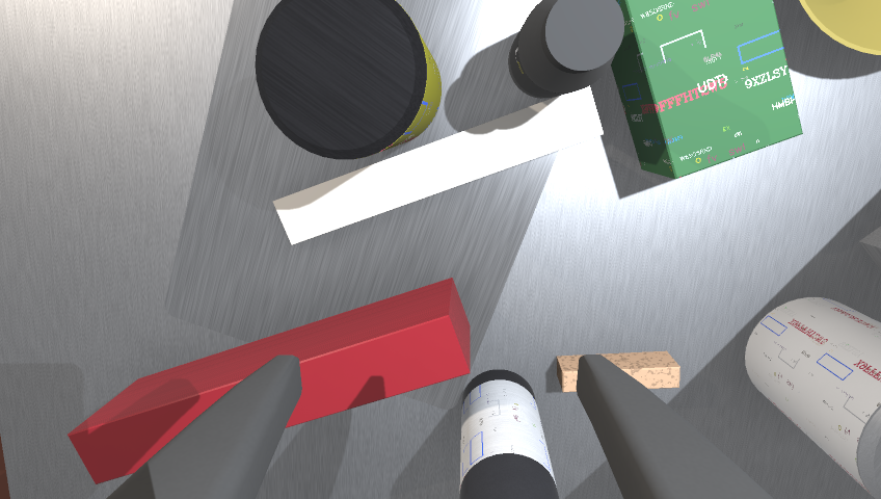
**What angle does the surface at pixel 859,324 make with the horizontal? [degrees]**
90°

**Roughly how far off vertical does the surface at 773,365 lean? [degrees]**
0°

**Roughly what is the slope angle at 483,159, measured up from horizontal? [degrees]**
0°

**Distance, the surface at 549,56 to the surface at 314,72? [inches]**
4 inches

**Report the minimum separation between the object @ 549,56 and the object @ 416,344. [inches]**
5 inches

